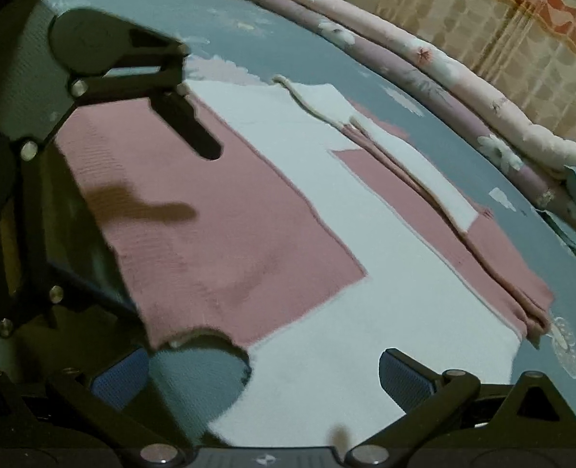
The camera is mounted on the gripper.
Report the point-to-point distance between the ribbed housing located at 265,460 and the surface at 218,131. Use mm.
309
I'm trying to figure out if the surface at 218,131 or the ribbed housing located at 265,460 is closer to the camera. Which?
ribbed housing located at 265,460
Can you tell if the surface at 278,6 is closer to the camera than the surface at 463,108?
no
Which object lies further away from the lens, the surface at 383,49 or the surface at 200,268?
surface at 383,49
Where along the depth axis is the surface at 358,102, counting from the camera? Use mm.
641
